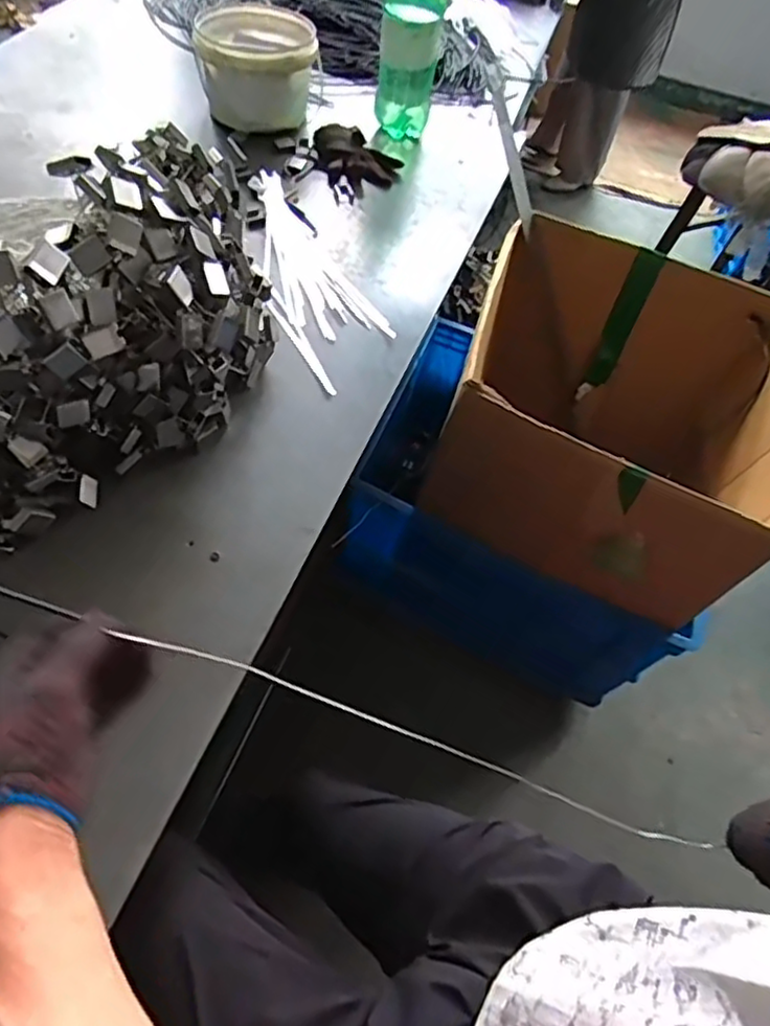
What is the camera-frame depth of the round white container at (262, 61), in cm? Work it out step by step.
Edges: (255, 4), (255, 133)
Actual size parallel to the image plane ≈ 23.7 cm
Size in pixels = 133 - 4 = 129 px
Focal length ≈ 680 px
Distance = focal length * actual size / size in pixels = 680 * 23.7 / 129 = 124.9 cm
